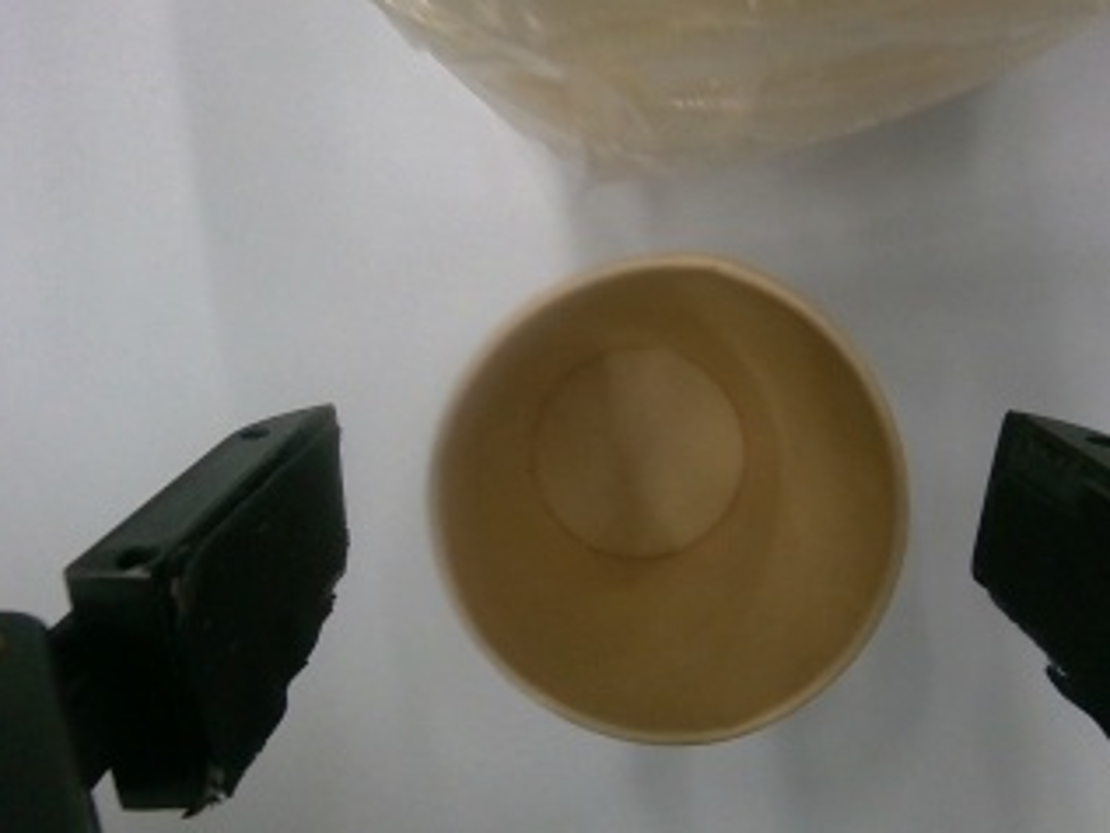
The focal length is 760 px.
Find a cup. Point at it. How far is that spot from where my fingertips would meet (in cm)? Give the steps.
Where the fingertips would meet: at (643, 456), depth ≈ 11.2 cm
Cup: at (670, 498), depth ≈ 19.4 cm
Forward = object depth - fingertip depth = 19.4 - 11.2 = 8.2 cm
Right of the fingertips ≈ 1.3 cm
Down from the fingertips ≈ 1.5 cm
Straight-line distance = sqrt(forward^2 + right^2 + down^2) = sqrt(8.2^2 + 1.3^2 + 1.5^2) = 8.4 cm
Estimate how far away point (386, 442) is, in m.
0.20
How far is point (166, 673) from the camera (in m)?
0.06
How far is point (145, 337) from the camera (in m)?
0.20
